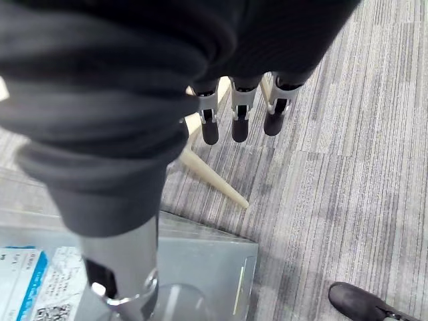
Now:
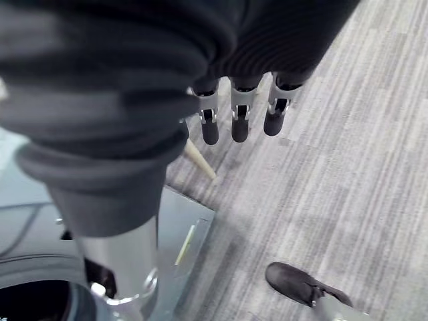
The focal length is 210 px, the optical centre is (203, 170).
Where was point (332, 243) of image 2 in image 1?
[395, 257]
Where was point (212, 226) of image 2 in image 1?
[258, 260]
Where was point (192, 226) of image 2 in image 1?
[242, 268]
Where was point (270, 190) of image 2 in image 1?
[311, 210]
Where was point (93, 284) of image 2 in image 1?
on the gripper
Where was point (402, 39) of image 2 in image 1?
[410, 28]
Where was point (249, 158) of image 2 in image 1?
[280, 179]
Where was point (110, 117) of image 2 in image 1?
on the gripper
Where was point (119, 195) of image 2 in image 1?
on the gripper
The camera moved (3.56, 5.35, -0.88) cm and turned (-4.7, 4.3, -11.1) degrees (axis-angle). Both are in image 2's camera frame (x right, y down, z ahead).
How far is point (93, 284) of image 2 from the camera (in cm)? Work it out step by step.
Match in image 1: it moves with the camera, so can't triangulate
Depth ≈ 8.1 cm
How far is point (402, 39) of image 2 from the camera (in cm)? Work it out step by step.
Match in image 1: (410, 28)
Lens distortion: too large to triangulate
Depth ≈ 67.1 cm
